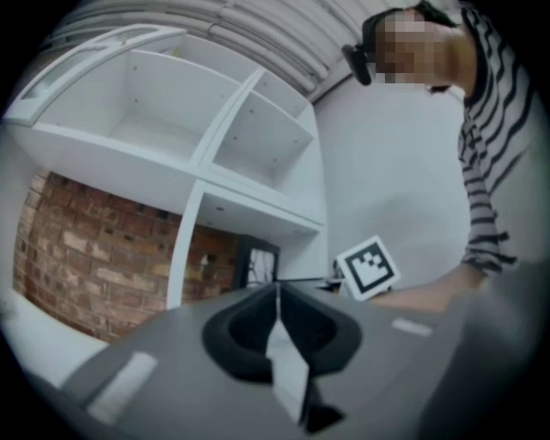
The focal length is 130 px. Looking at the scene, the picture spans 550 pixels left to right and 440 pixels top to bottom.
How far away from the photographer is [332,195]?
0.71 metres

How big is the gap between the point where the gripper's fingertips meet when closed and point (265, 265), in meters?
0.10

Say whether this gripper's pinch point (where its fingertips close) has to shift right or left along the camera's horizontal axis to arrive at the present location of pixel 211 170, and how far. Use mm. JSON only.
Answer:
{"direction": "left", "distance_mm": 102}

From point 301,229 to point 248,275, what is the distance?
17.2 cm

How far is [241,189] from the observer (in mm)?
196

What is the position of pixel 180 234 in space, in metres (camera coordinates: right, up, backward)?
(-0.114, -0.017, -0.133)

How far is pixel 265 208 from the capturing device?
21.6 cm

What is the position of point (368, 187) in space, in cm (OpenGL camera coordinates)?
(45.4, 15.7, -55.1)

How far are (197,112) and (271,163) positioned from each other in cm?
35.6

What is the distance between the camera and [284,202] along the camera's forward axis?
0.803 feet

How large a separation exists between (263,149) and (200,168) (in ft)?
1.25

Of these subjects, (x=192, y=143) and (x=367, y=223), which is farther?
(x=367, y=223)

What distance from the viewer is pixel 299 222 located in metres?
0.26

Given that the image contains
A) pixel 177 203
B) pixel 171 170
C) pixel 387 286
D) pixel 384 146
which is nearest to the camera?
pixel 387 286

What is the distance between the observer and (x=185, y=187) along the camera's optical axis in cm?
18.7

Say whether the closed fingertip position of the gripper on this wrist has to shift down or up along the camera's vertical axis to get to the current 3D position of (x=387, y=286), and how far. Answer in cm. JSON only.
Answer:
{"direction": "down", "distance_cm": 2.9}

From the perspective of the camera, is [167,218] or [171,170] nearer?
[171,170]

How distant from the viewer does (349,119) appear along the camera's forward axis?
72.4 cm

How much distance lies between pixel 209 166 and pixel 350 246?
624 millimetres

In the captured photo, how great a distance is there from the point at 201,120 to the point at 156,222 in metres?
0.38

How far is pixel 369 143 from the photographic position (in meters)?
0.58

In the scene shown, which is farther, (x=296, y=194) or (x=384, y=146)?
(x=384, y=146)

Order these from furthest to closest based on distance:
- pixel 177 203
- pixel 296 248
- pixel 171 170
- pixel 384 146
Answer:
pixel 384 146
pixel 296 248
pixel 177 203
pixel 171 170

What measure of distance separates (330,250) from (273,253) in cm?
49.9

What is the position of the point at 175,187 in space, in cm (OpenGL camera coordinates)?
(-17.2, 5.5, -18.8)

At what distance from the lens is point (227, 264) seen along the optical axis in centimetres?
44.4

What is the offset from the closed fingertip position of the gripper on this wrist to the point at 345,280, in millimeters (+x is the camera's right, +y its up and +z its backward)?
(81, -24, -35)
